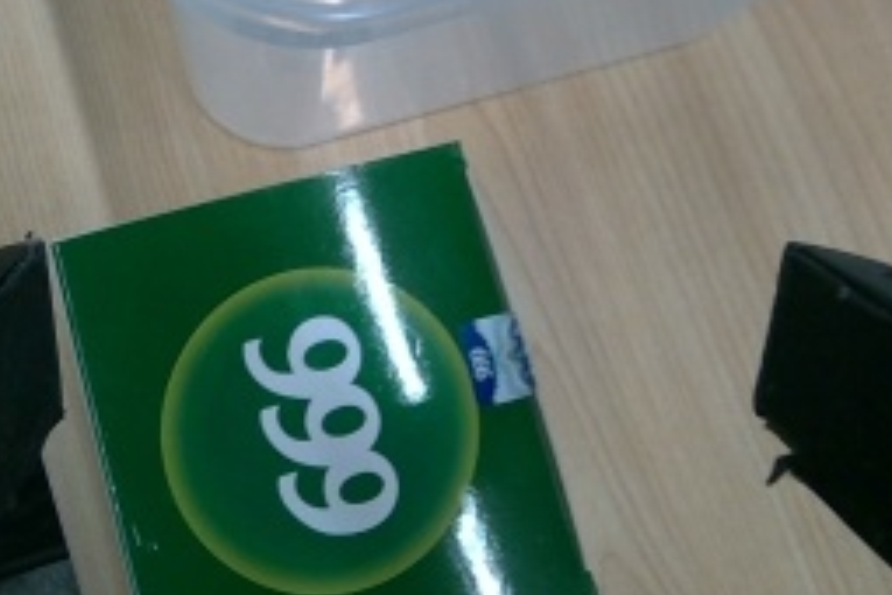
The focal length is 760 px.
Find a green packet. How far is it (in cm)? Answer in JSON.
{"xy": [330, 467], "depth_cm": 12.8}
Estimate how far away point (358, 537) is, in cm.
12.7
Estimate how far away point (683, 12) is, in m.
0.21
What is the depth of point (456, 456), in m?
0.13
